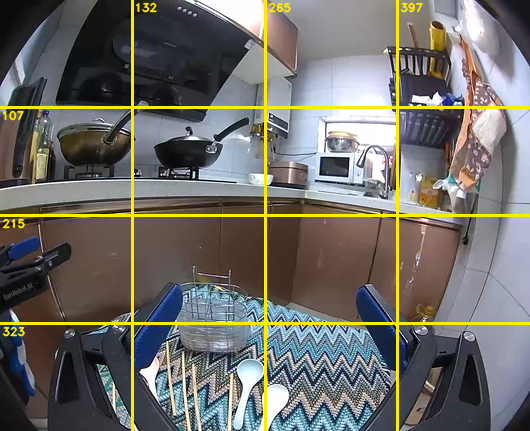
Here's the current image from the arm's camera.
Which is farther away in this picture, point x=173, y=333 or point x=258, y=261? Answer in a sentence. Of point x=173, y=333 and point x=258, y=261, the one with the larger depth is point x=258, y=261.
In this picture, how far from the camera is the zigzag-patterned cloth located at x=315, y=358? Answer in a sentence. The image puts the zigzag-patterned cloth located at x=315, y=358 at a depth of 36.0 centimetres.
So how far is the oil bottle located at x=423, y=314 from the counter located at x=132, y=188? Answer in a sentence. The distance from the oil bottle located at x=423, y=314 to the counter located at x=132, y=188 is 122.0 centimetres.
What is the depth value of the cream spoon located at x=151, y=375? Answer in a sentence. Along the camera's viewing axis, the cream spoon located at x=151, y=375 is 24.5 centimetres out.
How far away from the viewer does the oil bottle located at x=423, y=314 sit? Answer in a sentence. From where the picture was taken, the oil bottle located at x=423, y=314 is about 70.4 centimetres away.
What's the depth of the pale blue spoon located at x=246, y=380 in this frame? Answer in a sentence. The pale blue spoon located at x=246, y=380 has a depth from the camera of 28.3 centimetres.
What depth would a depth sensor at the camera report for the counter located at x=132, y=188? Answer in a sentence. The distance from the camera to the counter located at x=132, y=188 is 40.3 centimetres.
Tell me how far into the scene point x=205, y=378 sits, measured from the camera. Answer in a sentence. Measured from the camera, point x=205, y=378 is 28.1 centimetres away.
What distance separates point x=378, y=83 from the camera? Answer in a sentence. The depth of point x=378, y=83 is 122.0 centimetres.
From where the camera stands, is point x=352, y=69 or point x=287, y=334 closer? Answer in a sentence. Between point x=352, y=69 and point x=287, y=334, the one that comes first in depth is point x=287, y=334.
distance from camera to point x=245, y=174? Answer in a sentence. From the lens, point x=245, y=174 is about 152.8 centimetres away.
